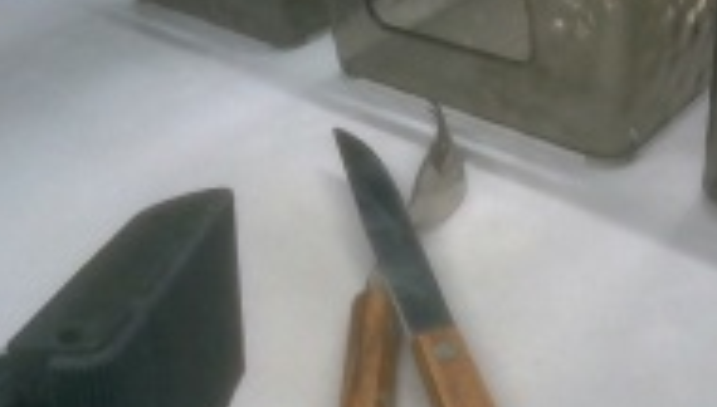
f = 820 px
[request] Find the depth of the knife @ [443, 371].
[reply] 0.204 m
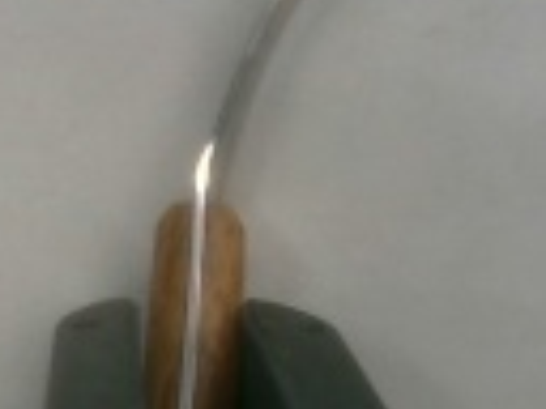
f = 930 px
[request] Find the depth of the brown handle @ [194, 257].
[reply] 0.089 m
